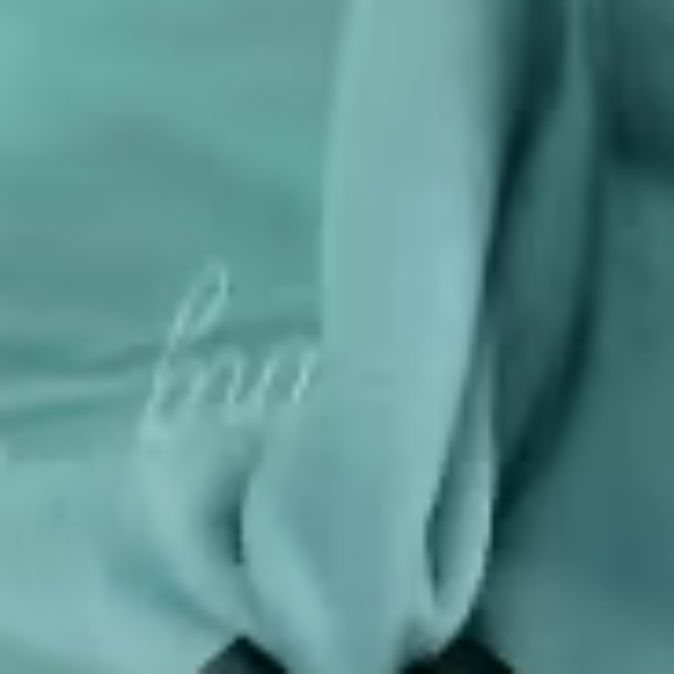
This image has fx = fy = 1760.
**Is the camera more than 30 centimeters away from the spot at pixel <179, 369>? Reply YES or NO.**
YES

